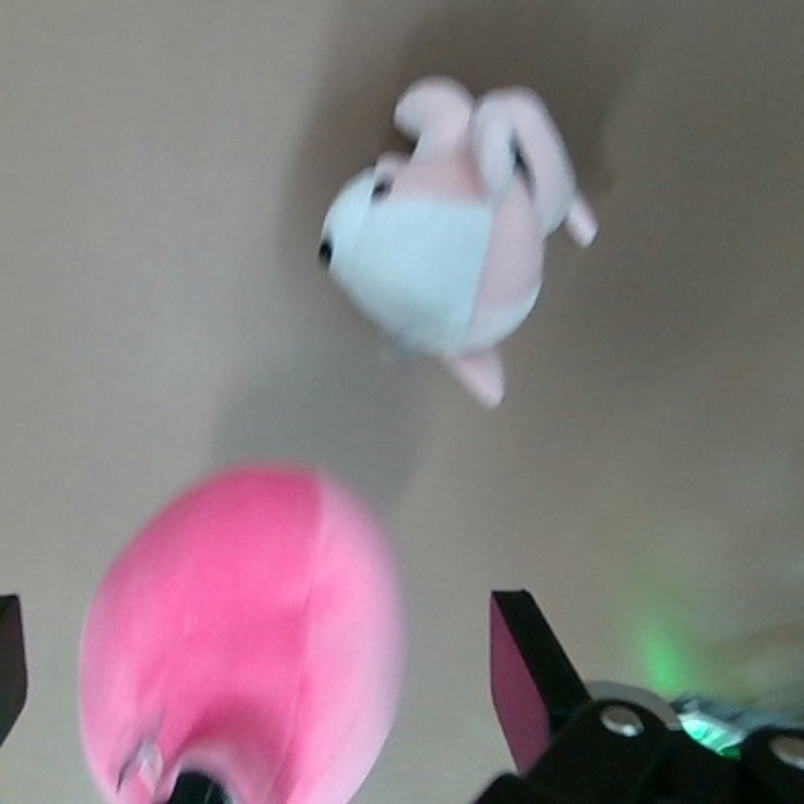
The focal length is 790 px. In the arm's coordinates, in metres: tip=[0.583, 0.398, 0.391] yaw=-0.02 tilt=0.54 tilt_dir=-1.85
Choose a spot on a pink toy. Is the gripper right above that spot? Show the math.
Pink toy: at (434, 236)
Spot straight below the gripper: (379, 34)
Offset right in the picture ~ 0.038 m
Offset up in the picture ~ -0.048 m
Picture right, in the arm's axes = (cos(yaw), sin(yaw)) = (cos(-0.02), sin(-0.02)) = (1.000, -0.020)
Picture up, in the arm's axes = (-sin(yaw), cos(yaw)) = (0.020, 1.000)
Move = offset right * picture right + offset up * picture up = 0.038 * (1.000, -0.020) + (-0.048) * (0.020, 1.000) = (0.037, -0.049) m
Goal = tip + move = (0.583, 0.398) + (0.037, -0.049) = (0.620, 0.349) m
Length of the move = sqrt(0.037**2 + (-0.049)**2) = 0.061 m
Lined up (within 0.02 m)? 0.061 >= 0.02, so no
